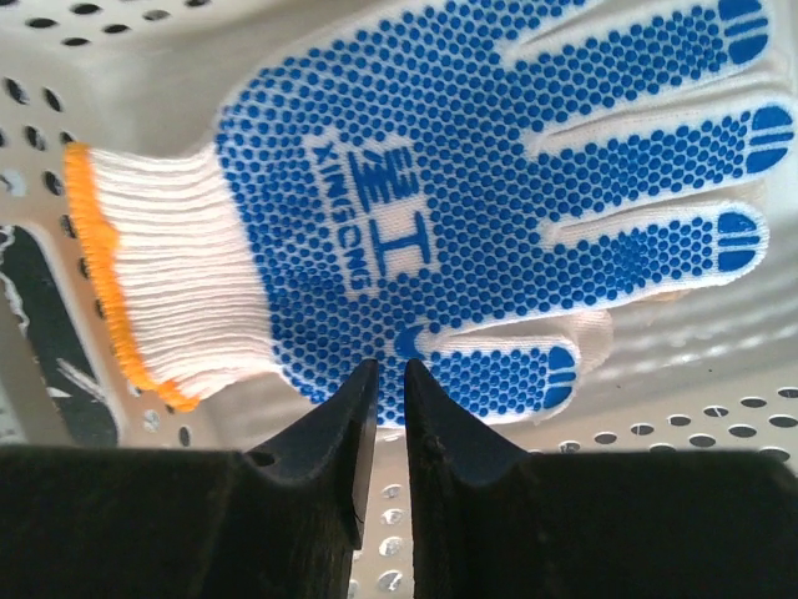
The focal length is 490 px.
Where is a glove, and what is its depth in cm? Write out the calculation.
Pixel: (442, 175)
Edges: (78, 229), (751, 197)
Size in the image = sqrt((751 - 78)**2 + (229 - 197)**2) = 674 px
True size ~ 21.3 cm
Distance from the camera = focal length * true size / size in the image = 490 * 21.3 / 674 = 15.5 cm
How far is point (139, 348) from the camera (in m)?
0.150
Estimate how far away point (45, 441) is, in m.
0.136
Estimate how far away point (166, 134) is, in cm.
19.0
